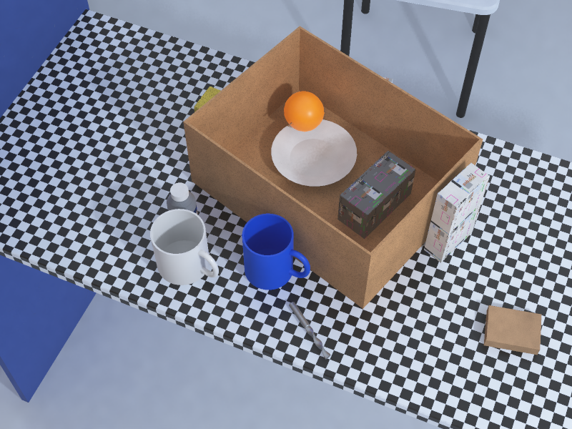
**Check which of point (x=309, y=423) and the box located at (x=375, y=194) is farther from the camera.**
point (x=309, y=423)

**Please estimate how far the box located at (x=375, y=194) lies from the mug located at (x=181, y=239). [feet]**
1.1

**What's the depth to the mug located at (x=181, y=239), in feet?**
5.2

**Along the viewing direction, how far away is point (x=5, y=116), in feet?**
5.7

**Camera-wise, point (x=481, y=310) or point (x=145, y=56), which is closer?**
point (x=481, y=310)

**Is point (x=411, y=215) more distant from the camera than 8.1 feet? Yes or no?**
no

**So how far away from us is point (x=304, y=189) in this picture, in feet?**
5.4

